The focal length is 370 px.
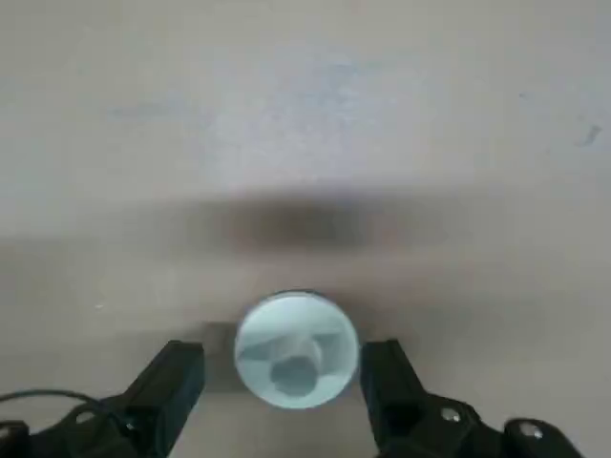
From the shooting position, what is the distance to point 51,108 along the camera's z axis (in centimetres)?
17.1

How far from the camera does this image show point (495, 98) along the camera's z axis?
170 mm

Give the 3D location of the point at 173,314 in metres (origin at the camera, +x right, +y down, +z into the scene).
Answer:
(-0.068, 0.041, 0.185)

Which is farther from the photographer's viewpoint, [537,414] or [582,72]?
[537,414]

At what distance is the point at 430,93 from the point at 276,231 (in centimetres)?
9.6

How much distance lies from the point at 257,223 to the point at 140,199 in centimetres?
5.7

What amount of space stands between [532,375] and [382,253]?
10.3 centimetres

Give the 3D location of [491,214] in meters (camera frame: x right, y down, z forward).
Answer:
(0.089, -0.009, 0.178)

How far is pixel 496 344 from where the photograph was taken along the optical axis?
0.616 ft

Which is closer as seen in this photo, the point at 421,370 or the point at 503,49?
the point at 503,49

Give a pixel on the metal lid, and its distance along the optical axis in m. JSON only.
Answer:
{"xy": [296, 351], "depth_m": 0.179}

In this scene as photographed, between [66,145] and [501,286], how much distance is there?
222 millimetres

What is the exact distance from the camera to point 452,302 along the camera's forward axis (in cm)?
18.5

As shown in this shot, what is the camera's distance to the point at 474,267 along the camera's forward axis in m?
0.182

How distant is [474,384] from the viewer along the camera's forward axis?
191mm

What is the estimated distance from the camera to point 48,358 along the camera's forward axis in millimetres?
189

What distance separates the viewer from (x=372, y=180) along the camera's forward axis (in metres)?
0.176
